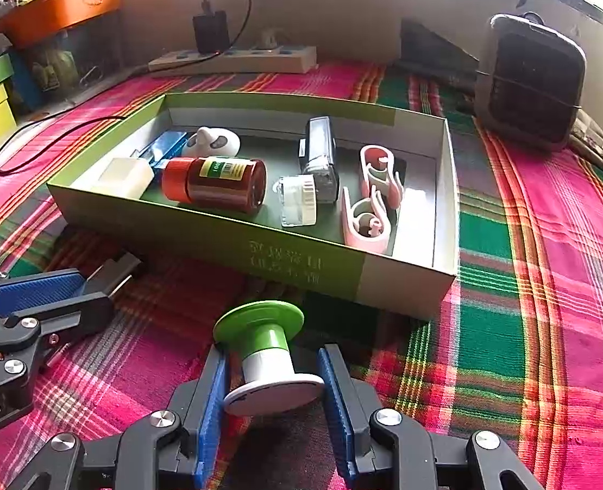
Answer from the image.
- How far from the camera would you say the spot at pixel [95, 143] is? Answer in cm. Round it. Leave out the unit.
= 21
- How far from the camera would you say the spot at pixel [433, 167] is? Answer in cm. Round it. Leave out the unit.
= 23
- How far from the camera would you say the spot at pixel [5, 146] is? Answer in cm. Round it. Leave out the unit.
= 34
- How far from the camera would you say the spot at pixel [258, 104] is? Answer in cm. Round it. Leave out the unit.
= 25
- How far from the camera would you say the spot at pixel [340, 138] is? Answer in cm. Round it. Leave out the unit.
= 25
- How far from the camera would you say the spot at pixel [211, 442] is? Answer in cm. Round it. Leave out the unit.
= 7
